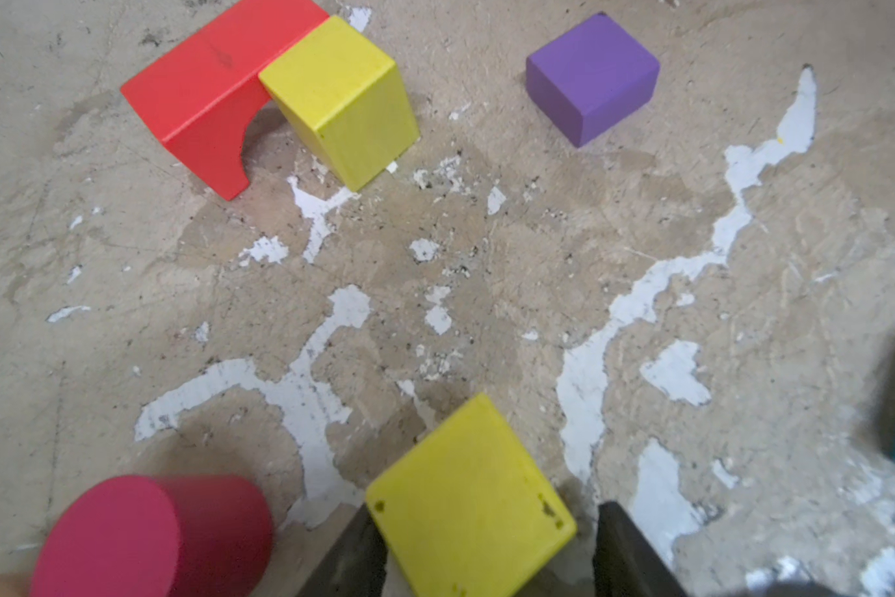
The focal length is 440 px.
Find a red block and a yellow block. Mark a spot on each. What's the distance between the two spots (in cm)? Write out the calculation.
Red block: pixel (199, 94), depth ≈ 12.5 cm
Yellow block: pixel (472, 517), depth ≈ 8.0 cm
Difference across the image ≈ 12.1 cm
Depth difference = 12.5 - 8.0 = 4.5 cm
Distance = √(difference across the image² + depth difference²) = √(12.1² + 4.5²) = 12.9 cm
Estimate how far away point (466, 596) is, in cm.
7.6
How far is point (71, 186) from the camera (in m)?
0.157
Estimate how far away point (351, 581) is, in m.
0.073
